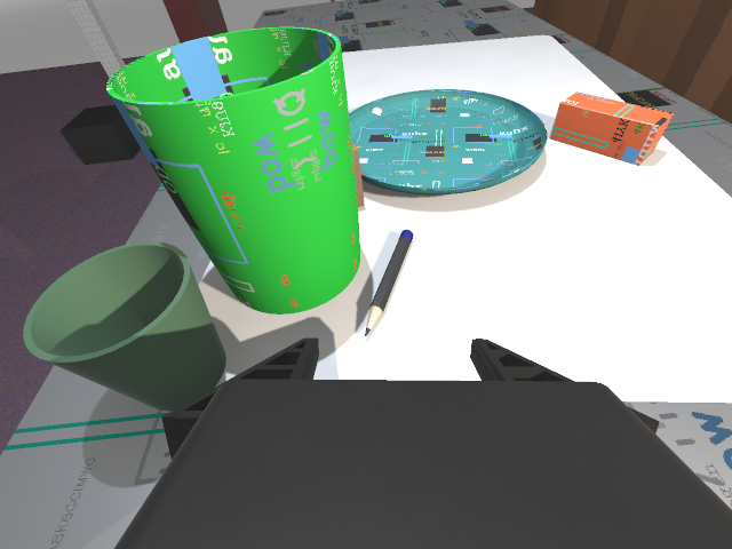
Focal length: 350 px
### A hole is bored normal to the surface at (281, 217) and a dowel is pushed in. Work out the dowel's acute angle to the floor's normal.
88°

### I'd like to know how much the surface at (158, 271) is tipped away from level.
81°

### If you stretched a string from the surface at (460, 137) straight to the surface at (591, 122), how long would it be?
0.127m

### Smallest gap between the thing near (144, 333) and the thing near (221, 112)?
0.017m

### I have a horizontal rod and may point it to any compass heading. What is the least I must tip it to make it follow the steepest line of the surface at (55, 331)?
81°

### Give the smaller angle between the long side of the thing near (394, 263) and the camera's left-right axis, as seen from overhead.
70°

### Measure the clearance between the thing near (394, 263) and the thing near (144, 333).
0.091m

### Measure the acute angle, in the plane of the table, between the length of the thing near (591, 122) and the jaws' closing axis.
47°

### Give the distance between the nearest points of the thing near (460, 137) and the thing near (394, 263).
0.042m

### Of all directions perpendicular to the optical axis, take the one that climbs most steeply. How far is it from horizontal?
43°

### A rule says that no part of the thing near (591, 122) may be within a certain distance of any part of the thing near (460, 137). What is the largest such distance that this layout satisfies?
0.015m

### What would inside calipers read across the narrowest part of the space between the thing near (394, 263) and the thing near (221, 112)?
0.022m

